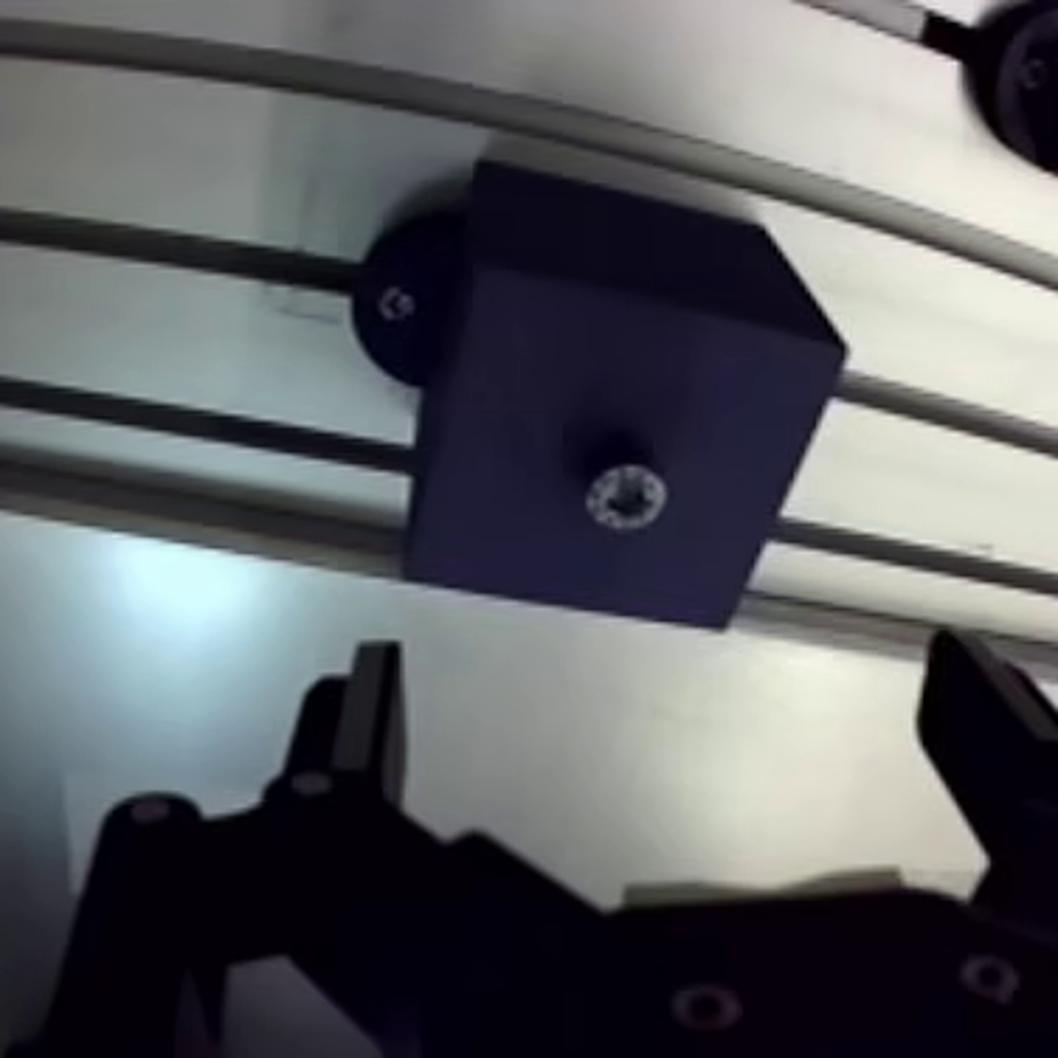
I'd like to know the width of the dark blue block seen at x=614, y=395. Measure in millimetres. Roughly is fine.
about 76 millimetres
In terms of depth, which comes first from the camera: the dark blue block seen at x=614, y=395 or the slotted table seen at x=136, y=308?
the dark blue block
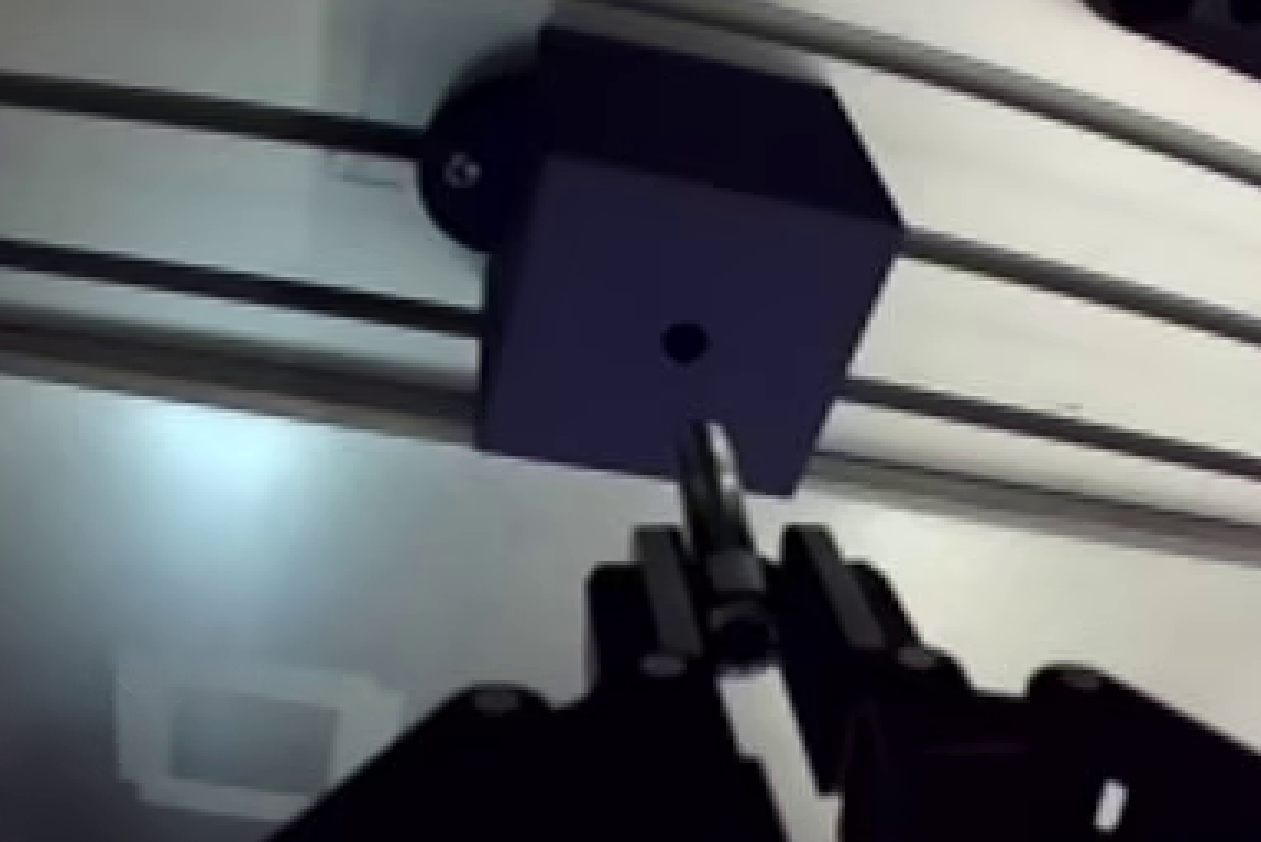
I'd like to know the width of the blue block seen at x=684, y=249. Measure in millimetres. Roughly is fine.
about 77 millimetres
